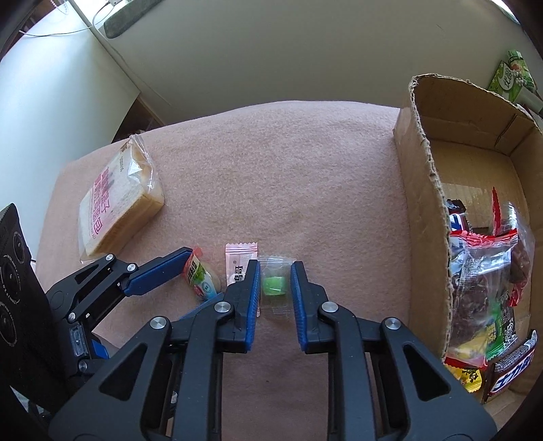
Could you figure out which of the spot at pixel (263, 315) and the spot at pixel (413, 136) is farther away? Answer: The spot at pixel (263, 315) sits farther back.
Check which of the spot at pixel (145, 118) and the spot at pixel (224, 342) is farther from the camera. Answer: The spot at pixel (145, 118), by depth.
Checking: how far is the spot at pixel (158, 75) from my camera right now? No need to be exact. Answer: About 47 centimeters.
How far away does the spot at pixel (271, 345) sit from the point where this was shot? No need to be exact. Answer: It's 11 centimeters away.
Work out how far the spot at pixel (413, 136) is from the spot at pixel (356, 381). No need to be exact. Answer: roughly 11 centimeters
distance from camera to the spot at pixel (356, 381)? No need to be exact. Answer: The spot at pixel (356, 381) sits about 4 centimeters away.
